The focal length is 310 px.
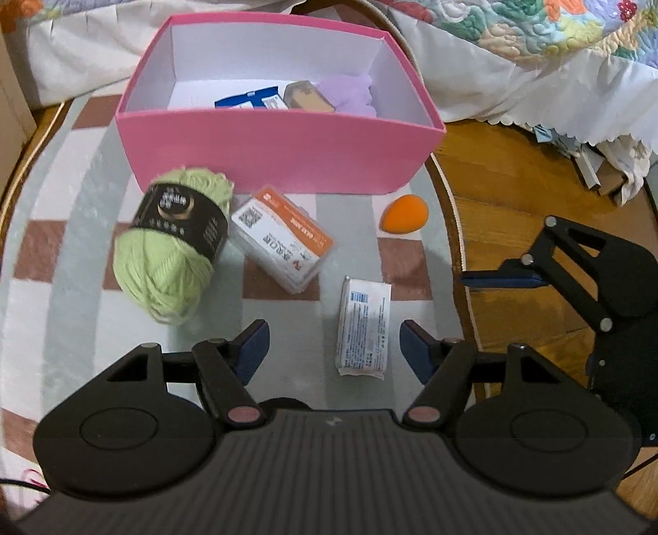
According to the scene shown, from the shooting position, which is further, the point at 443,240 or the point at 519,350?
the point at 443,240

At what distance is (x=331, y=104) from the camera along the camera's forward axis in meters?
0.34

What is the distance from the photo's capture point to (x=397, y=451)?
49 mm

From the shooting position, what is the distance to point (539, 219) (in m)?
0.44

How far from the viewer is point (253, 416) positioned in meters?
0.06

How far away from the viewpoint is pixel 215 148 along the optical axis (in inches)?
8.89

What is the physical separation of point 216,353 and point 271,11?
48.5 cm

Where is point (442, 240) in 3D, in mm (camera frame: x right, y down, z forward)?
(128, -14, 340)

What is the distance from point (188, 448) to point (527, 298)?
425mm

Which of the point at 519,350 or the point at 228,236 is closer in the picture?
the point at 519,350

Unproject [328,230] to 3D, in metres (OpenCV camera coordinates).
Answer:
(-0.003, -0.023, 0.304)

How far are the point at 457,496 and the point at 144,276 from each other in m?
0.20

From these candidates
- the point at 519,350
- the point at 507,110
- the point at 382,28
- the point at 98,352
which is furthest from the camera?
the point at 507,110

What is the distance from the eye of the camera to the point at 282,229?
254 millimetres

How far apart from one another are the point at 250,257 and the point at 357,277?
0.10 metres

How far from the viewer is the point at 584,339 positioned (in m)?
0.36

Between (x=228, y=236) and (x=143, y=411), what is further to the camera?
(x=228, y=236)

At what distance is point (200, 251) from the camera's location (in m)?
0.20

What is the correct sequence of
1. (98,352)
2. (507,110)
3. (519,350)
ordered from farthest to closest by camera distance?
(507,110) → (98,352) → (519,350)

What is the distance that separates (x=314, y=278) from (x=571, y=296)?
0.688ft

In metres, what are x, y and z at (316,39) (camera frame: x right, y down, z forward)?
(-0.020, -0.275, 0.326)

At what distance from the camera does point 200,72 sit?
33.6cm

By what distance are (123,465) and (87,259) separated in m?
0.27
